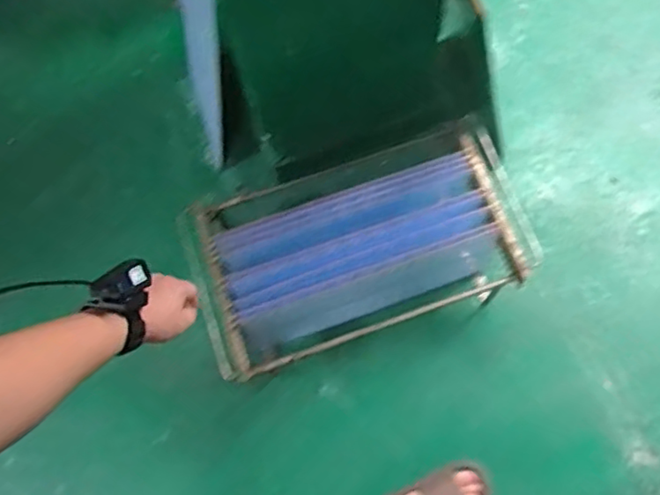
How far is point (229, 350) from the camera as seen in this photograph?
49.07 inches

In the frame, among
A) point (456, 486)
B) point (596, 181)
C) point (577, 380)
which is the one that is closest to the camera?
point (456, 486)

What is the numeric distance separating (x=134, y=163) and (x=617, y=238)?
1.261 metres

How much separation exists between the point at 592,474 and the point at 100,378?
1.133 m

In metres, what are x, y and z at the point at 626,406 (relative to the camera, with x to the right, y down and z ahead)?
(0.673, 0.360, 1.378)

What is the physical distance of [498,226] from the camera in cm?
128.3

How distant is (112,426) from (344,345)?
0.574 metres

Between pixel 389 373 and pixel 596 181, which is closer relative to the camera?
pixel 389 373

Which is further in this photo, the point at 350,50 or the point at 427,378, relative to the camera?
the point at 427,378

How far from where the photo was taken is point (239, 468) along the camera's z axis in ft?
4.574

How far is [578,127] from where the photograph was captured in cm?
165.9

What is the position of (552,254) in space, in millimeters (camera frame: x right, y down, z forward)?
(553, 18, 1517)

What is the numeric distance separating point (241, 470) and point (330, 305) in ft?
1.398

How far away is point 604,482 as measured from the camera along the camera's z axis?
4.323 feet

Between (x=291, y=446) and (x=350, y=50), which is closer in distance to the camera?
(x=350, y=50)

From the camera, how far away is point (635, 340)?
1.423 m

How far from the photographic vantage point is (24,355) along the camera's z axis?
0.534 metres

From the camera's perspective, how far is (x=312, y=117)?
1.397 meters

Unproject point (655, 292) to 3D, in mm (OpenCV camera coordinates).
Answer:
(782, 109, 1461)

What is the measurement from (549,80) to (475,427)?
0.994 meters

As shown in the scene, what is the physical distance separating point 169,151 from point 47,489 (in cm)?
86.1

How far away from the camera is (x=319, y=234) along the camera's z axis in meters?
1.298

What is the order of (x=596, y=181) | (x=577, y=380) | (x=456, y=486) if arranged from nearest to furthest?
(x=456, y=486) < (x=577, y=380) < (x=596, y=181)
